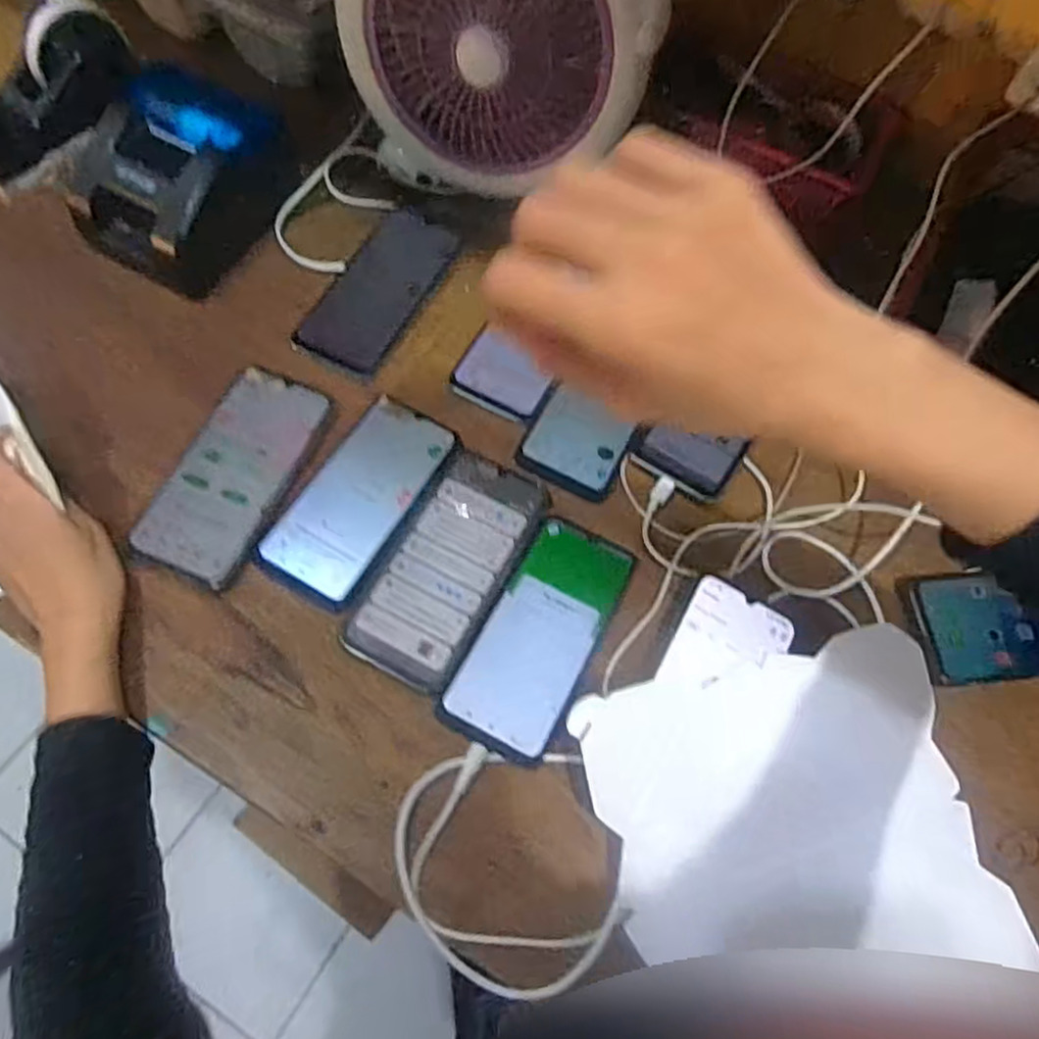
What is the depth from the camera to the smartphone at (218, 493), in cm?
51.6
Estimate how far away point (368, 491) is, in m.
0.510
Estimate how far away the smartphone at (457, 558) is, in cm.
49.5
